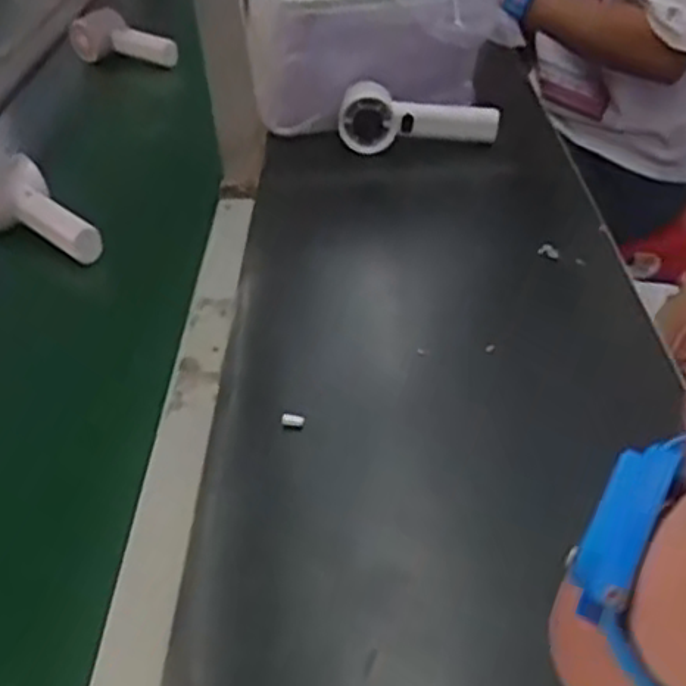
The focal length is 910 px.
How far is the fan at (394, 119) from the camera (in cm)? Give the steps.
Edges: (339, 110), (493, 144)
Physical span ≈ 16.0 cm
Apparent span = sqrt((493 - 339)^2 + (144 - 110)^2) = 158 px
Depth = focal length * physical span / apparent span = 910 * 16.0 / 158 = 92.2 cm
